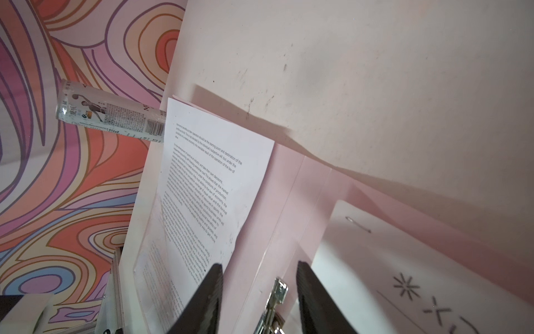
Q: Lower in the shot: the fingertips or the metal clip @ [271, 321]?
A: the metal clip @ [271, 321]
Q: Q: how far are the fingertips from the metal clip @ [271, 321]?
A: approx. 71 millimeters
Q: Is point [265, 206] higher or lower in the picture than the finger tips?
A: higher
